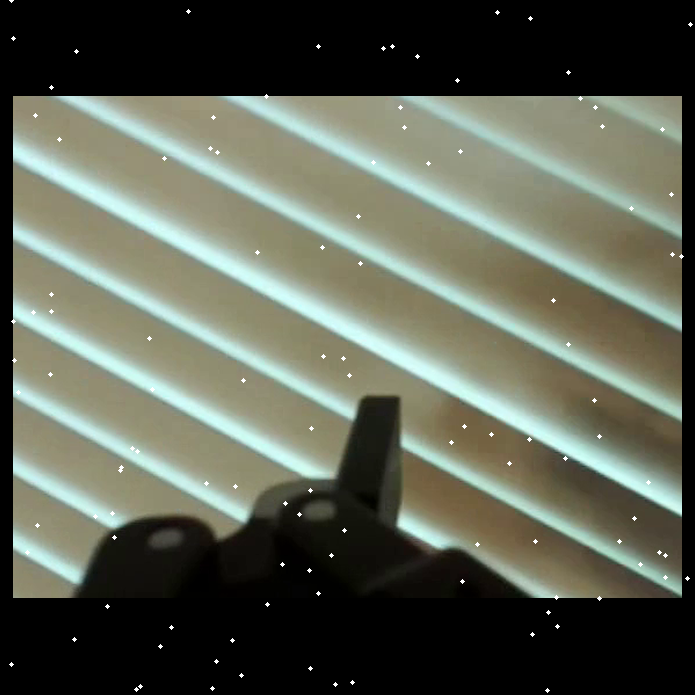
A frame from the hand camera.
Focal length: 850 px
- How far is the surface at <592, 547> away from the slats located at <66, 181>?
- 164 mm.
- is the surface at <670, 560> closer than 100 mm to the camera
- No.
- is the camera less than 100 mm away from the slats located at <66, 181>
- No.
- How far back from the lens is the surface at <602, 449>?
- 202 mm.
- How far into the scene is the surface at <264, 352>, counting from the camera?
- 223 mm.
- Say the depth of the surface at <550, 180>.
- 198 mm.
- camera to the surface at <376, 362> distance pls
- 215 mm.
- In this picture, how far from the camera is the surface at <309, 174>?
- 214 mm.
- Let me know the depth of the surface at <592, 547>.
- 206 mm.
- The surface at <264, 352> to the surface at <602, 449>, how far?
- 89 mm.
